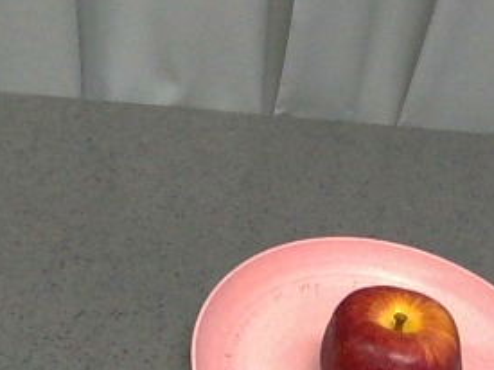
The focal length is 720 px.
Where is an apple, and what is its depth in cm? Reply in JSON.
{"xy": [388, 349], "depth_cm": 37.7}
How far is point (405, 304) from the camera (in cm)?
40.3
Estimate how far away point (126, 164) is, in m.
0.654
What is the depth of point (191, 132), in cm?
70.8
